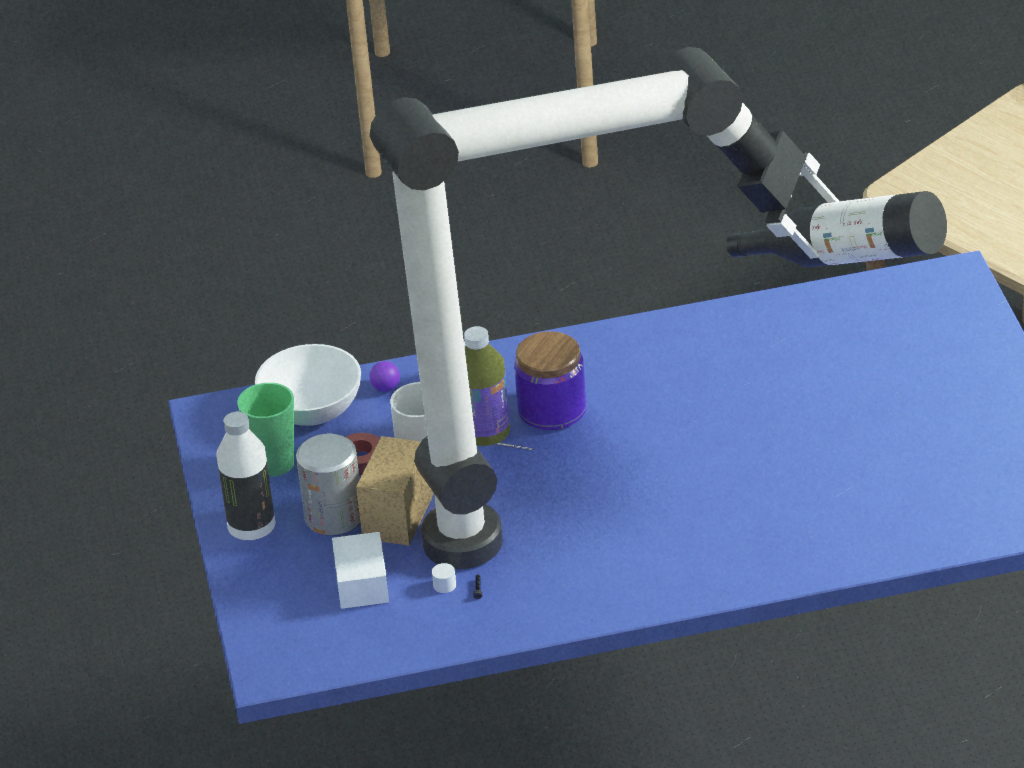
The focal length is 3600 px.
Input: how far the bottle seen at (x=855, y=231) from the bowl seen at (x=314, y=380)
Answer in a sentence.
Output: The real-world distance between the bottle seen at (x=855, y=231) and the bowl seen at (x=314, y=380) is approximately 2.6 ft.
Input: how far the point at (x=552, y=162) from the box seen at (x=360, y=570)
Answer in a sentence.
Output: The real-world distance between the point at (x=552, y=162) and the box seen at (x=360, y=570) is approximately 6.7 ft.
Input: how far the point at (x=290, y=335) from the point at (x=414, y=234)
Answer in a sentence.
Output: The real-world distance between the point at (x=290, y=335) and the point at (x=414, y=234) is approximately 6.1 ft.
